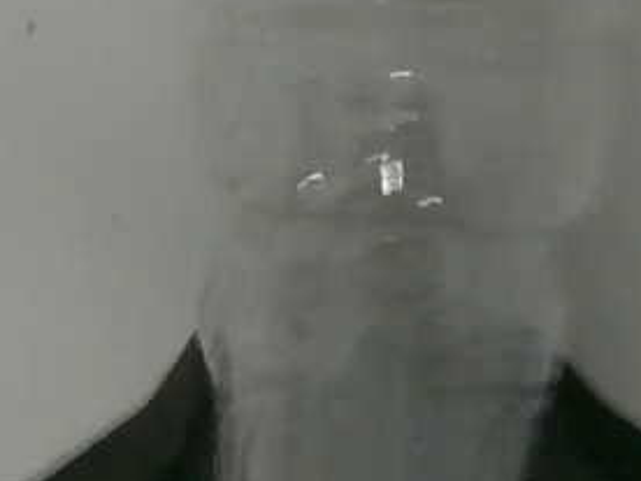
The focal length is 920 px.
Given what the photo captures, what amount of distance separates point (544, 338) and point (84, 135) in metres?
0.101

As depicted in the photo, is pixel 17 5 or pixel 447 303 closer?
pixel 447 303

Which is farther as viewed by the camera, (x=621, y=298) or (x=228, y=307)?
(x=228, y=307)

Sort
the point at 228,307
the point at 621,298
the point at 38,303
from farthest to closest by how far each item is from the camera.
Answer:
the point at 38,303, the point at 228,307, the point at 621,298

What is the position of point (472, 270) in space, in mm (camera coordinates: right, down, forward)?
(26, 5, 155)

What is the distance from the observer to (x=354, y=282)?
0.161m

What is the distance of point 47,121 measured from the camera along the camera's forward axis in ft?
0.635

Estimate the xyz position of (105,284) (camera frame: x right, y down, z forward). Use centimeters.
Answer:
(-4.4, 0.9, 19.2)

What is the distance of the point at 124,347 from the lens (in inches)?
7.58

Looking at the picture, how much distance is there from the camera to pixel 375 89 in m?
0.156

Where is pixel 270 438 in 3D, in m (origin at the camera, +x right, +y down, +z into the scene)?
(-0.009, 0.035, 0.167)

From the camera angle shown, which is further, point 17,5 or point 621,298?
point 17,5

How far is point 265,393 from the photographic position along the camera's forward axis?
0.168 meters

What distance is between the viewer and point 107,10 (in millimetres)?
183

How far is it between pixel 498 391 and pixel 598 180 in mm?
40

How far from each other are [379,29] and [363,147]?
0.81 inches

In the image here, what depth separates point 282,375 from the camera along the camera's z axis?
166mm

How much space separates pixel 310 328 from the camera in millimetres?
164

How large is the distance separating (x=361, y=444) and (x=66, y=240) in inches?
3.06

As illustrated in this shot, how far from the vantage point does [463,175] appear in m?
0.153

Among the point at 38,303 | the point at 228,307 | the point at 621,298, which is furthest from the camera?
the point at 38,303

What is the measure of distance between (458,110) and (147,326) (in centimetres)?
7.9

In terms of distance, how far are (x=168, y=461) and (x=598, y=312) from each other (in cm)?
8.4
